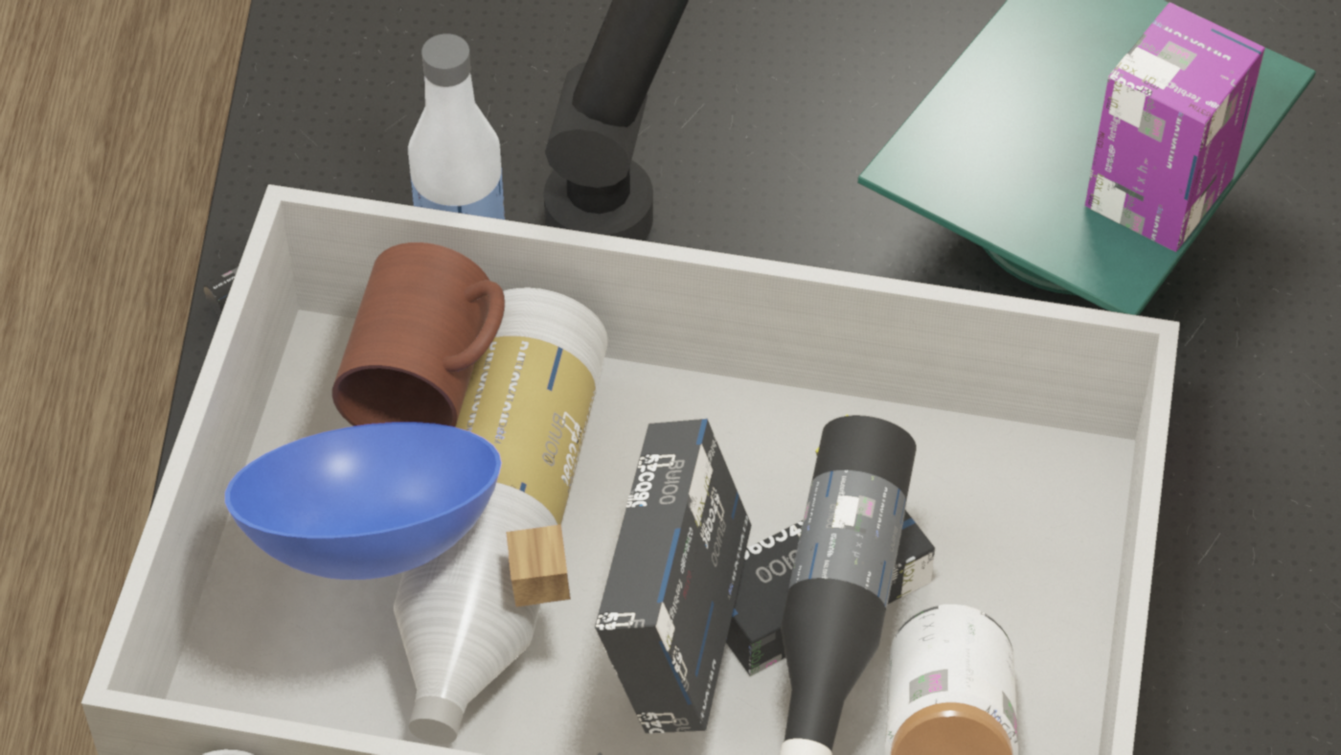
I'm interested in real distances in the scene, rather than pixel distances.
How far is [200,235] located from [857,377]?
1232 mm

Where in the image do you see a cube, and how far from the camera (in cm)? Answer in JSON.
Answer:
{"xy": [537, 565], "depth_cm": 172.5}

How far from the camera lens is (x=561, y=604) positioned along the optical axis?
6.042ft

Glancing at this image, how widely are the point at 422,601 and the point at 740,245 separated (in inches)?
16.02

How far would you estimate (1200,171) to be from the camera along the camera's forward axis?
184.0 cm

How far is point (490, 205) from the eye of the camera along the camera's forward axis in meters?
1.910

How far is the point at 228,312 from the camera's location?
6.014 feet

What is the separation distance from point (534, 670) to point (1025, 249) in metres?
0.425

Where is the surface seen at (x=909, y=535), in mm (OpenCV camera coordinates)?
(152, 100, 1824)

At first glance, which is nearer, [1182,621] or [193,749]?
[193,749]

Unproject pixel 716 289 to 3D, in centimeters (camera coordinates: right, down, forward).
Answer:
(3.0, -5.7, 187.6)

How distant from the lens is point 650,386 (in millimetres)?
1945

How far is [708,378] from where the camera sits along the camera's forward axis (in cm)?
194.9

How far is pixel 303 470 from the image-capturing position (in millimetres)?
1802

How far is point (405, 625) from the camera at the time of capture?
5.781 feet

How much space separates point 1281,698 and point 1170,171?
1.121 ft

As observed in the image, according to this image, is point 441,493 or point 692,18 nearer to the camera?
point 441,493
